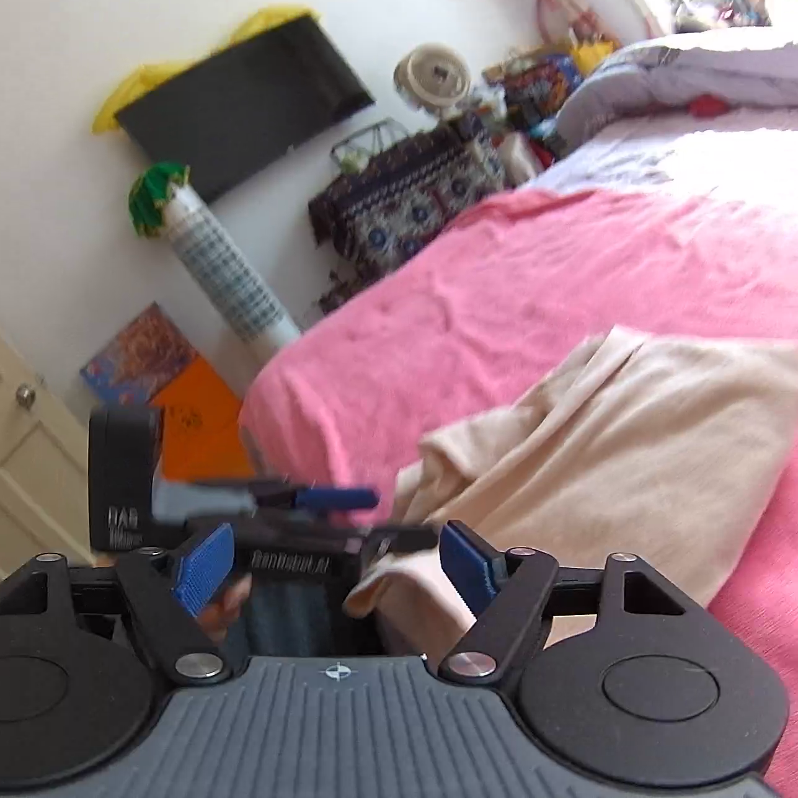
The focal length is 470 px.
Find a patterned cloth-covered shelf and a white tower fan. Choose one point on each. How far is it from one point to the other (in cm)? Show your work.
Patterned cloth-covered shelf: pixel (408, 190), depth ≈ 155.2 cm
White tower fan: pixel (227, 271), depth ≈ 138.5 cm
Difference across the image ≈ 71.7 cm
Depth difference = 155.2 − 138.5 = 16.7 cm
Total distance = √(difference across the image² + depth difference²) = √(71.7² + 16.7²) = 73.6 cm
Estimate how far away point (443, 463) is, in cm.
28.6
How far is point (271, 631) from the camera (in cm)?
30.2
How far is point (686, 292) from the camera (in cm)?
32.1
